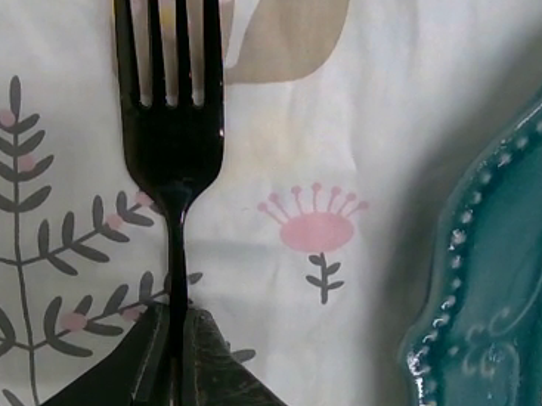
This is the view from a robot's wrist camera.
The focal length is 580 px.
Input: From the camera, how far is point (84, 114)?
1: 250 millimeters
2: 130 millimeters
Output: 2
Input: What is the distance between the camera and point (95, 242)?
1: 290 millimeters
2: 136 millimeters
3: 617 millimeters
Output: 2
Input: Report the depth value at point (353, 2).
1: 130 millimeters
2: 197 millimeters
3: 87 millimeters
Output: 1
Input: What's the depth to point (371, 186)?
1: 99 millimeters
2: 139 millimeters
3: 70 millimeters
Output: 2
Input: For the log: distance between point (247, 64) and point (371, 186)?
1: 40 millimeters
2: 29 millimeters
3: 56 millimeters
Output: 1
